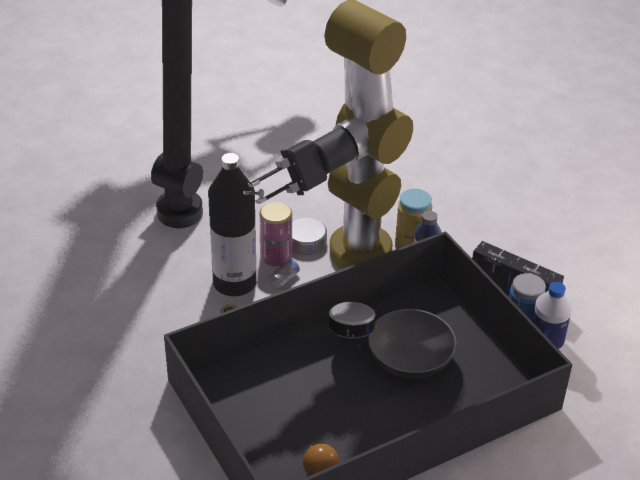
The bowl at (412, 343) lies at roughly 2.29 m from the camera.
Between the spot at (311, 137) and the can at (275, 233), the nearer to the camera turns out to be the can at (275, 233).
The camera sees the bottle at (553, 314) at a depth of 2.22 m.
The distance between the camera and the spot at (155, 203) comes out to 2.60 m.
The depth of the spot at (63, 111) is 2.84 m.
The direct distance between the bowl at (412, 343) and the bottle at (553, 314) works out to 0.27 m.
Looking through the camera, the spot at (346, 144) is about 2.16 m away.
For the spot at (125, 257) versus the spot at (313, 465), the deeper object is the spot at (125, 257).
